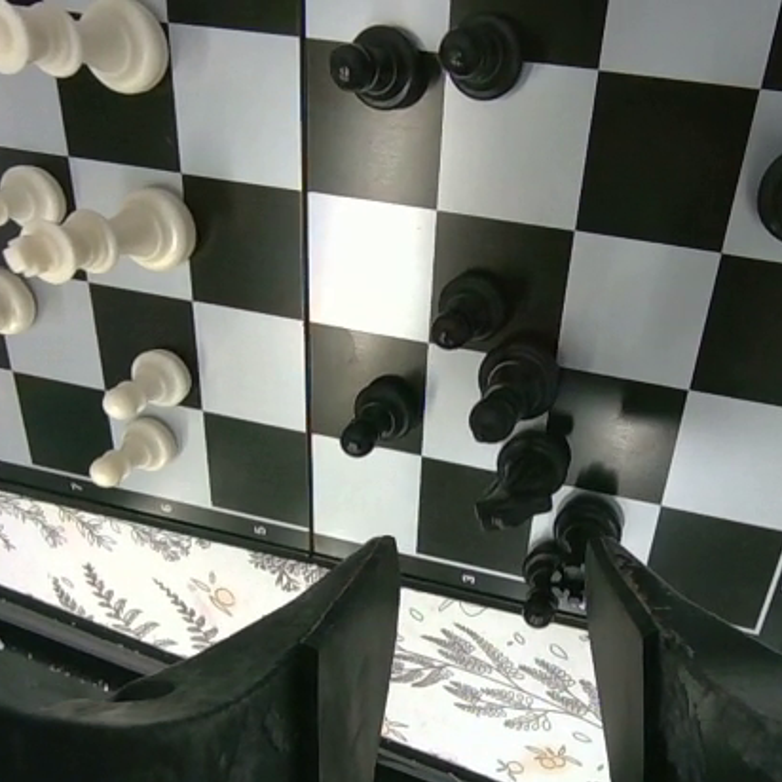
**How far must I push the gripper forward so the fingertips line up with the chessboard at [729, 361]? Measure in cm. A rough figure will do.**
~4 cm.

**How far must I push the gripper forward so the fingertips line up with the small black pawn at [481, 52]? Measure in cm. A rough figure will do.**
~6 cm.

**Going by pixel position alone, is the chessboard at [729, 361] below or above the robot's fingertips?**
Above.

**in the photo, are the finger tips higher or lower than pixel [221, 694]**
Higher.

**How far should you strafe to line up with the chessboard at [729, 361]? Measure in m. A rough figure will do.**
0.05 m to the right.

